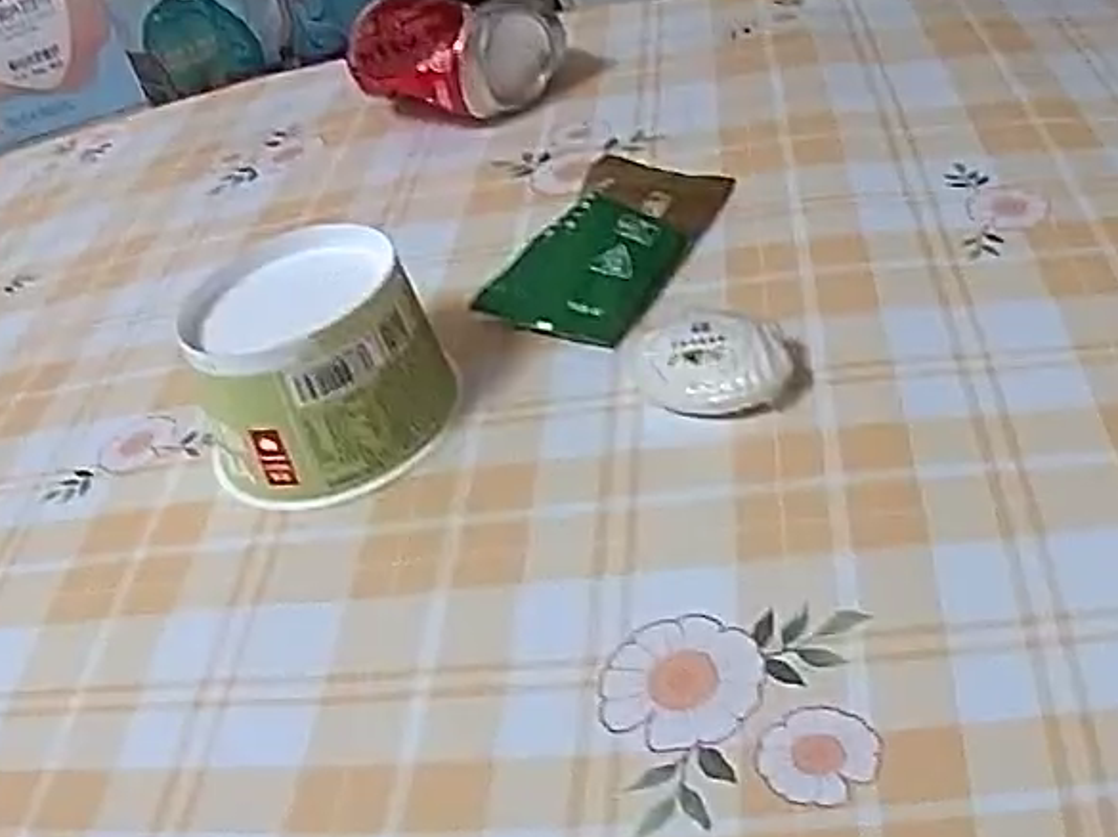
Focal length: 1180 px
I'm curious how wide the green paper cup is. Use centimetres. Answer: roughly 7.5cm
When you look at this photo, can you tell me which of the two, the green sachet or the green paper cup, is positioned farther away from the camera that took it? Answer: the green sachet
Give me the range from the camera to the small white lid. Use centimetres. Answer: roughly 33.4cm
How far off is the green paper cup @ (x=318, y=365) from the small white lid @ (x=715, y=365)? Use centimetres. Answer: roughly 11.3cm
